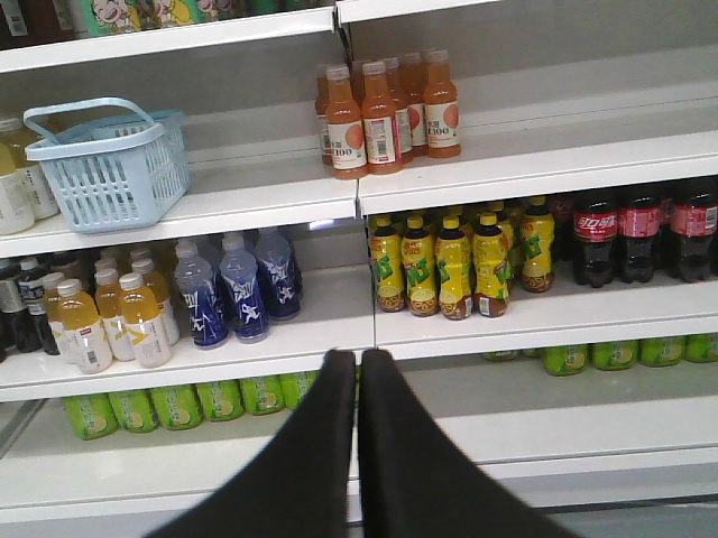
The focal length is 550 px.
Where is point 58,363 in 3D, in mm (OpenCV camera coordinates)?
(-604, 227, 1137)

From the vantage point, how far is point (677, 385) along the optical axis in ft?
3.971

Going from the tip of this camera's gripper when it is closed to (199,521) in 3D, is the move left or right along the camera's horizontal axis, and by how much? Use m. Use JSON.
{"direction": "left", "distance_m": 0.017}

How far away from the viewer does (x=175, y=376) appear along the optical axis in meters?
1.074

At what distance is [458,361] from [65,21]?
3.726ft

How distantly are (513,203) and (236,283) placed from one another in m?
0.572

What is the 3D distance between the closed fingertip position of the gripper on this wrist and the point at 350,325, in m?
1.022

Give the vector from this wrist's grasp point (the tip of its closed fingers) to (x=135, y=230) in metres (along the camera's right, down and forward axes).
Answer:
(-0.374, -0.066, 0.823)

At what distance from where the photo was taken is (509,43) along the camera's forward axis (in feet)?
3.806

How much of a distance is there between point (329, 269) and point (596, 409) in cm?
66.9

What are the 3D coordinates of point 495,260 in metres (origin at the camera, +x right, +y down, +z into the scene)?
(0.257, 0.016, 1.036)

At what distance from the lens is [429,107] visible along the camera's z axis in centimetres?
106.4

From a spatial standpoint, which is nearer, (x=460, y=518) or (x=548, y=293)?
(x=460, y=518)

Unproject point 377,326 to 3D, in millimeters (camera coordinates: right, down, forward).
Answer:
(41, 151, 1114)

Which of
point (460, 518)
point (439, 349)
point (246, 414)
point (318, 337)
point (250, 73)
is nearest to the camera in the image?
point (460, 518)

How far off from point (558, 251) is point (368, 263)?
0.439 meters

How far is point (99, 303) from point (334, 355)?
3.544 ft

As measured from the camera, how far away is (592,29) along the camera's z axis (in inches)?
44.98

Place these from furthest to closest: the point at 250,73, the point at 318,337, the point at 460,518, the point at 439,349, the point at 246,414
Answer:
1. the point at 246,414
2. the point at 250,73
3. the point at 318,337
4. the point at 439,349
5. the point at 460,518

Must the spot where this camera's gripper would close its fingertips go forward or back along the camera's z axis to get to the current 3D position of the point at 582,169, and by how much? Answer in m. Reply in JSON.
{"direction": "forward", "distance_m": 0.787}

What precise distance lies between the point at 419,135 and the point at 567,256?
0.432 m

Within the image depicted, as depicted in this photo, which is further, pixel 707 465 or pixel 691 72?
pixel 691 72

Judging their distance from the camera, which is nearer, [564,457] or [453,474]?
[453,474]

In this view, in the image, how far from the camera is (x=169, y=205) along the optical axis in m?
0.991

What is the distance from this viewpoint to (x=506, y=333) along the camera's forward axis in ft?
3.382

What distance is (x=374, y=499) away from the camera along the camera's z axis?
8.3cm

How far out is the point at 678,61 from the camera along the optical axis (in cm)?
115.7
